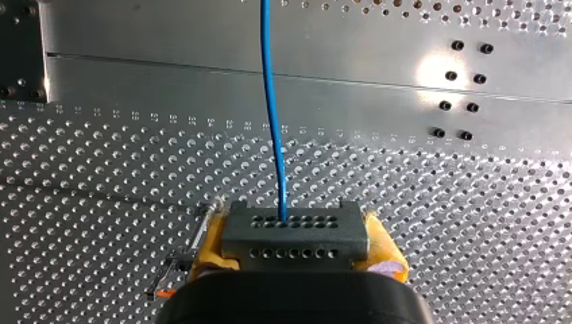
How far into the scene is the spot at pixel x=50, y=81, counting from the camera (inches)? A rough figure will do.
17 inches
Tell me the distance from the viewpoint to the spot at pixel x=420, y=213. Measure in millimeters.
472 millimeters
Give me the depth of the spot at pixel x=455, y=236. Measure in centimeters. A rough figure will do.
48 centimeters
